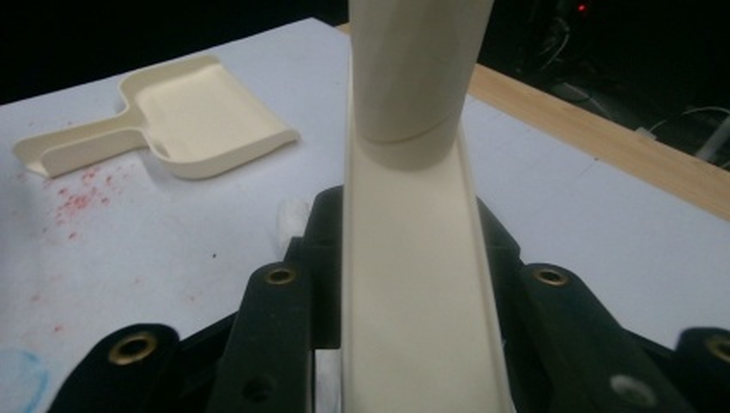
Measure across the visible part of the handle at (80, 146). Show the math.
Physical size ~ 3.0 cm
Edge pixels: (75, 128), (86, 164)
Size in the image = sqrt((86 - 75)**2 + (164 - 128)**2) = 38 px
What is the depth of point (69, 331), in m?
0.194
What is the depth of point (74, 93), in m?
0.362
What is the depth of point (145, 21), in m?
0.472
